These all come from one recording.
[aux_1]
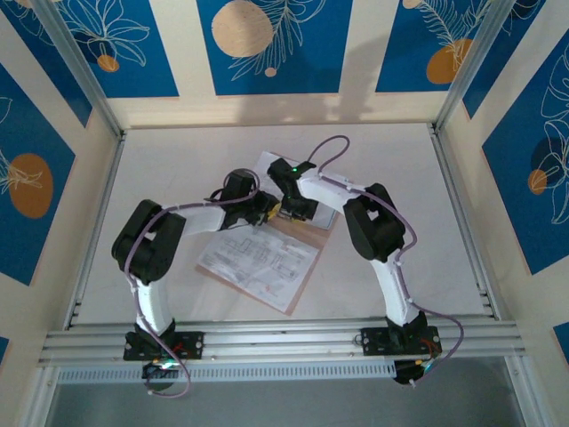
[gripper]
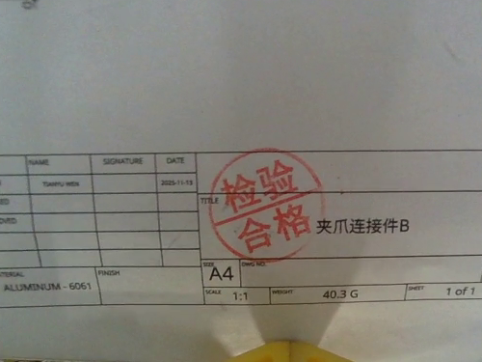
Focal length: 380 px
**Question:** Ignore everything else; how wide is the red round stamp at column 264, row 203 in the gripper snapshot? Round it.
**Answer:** Approximately 1 inch.

